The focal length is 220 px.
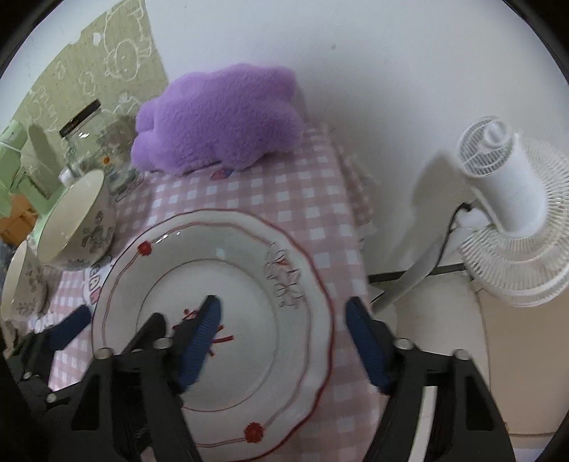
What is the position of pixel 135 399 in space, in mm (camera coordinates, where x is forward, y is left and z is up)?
(60, 63, -67)

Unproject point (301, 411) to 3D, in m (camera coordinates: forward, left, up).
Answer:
(0.086, -0.009, -0.084)

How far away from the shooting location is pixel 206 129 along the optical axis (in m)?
0.194

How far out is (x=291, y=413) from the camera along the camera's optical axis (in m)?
0.087

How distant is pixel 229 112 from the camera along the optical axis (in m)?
0.186

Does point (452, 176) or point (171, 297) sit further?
point (452, 176)

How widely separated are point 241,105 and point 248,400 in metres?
0.250

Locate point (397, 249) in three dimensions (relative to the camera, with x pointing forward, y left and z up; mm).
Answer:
(612, -353, -17)

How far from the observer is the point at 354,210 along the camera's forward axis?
355 mm

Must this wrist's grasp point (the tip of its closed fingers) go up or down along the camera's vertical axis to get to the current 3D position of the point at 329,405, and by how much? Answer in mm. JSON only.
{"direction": "down", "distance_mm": 66}

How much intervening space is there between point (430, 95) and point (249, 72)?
274 mm

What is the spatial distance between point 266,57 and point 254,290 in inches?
10.88

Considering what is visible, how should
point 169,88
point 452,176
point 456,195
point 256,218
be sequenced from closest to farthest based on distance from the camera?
point 256,218 < point 169,88 < point 452,176 < point 456,195

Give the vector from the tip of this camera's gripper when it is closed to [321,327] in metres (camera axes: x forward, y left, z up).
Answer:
(-0.020, -0.020, -0.008)

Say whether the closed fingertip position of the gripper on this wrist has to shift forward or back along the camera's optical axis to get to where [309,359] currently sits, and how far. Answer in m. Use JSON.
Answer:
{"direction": "back", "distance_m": 0.027}

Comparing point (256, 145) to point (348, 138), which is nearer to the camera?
point (256, 145)

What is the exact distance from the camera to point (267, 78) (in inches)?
7.26

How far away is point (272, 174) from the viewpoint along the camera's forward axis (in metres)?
0.221

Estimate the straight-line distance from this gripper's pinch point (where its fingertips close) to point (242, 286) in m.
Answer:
0.037

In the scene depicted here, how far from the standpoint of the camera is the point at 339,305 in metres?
0.144

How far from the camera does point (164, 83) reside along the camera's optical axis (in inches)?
8.52

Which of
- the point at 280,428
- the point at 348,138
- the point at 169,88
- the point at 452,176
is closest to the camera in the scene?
the point at 280,428

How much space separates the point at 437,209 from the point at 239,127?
0.506m

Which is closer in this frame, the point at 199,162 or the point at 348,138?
the point at 199,162

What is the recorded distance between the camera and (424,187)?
1.289 ft

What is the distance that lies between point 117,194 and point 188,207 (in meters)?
0.153

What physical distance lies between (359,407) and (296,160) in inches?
9.21
